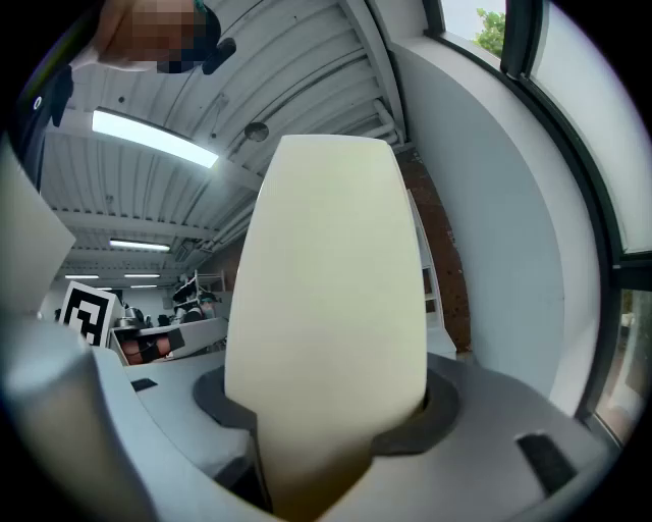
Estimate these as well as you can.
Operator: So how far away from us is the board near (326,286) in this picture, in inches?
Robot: 2.3 inches.
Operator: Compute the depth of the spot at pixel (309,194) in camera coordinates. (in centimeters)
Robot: 7.4 centimeters.
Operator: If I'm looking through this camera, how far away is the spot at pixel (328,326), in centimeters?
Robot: 5.5 centimeters.
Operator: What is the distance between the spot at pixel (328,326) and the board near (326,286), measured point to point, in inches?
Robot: 0.6 inches.
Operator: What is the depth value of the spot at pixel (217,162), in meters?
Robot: 1.359 meters.
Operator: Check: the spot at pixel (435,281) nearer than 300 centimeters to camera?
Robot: Yes.
